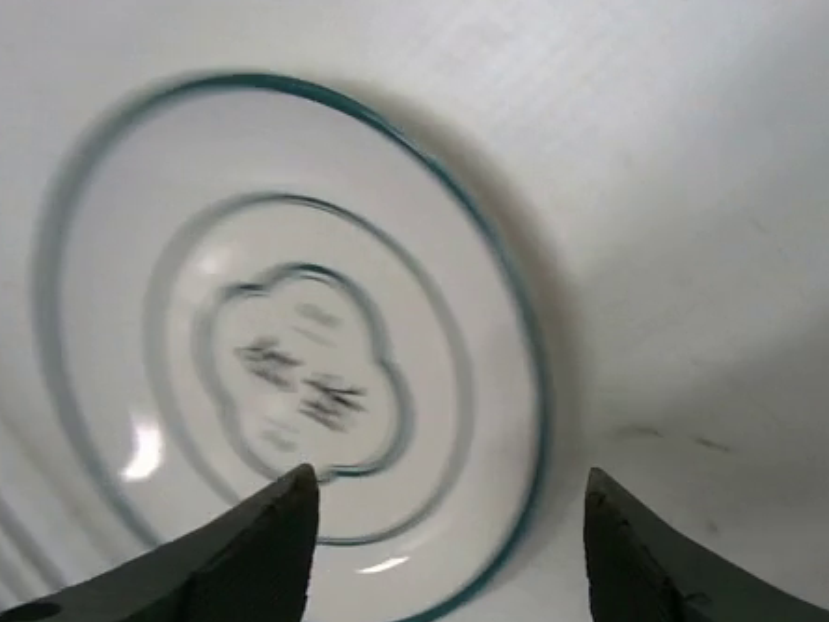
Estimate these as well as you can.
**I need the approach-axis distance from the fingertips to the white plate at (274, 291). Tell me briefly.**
8.7 centimeters in the pointing direction.

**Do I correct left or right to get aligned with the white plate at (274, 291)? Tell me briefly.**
I'm going with left.

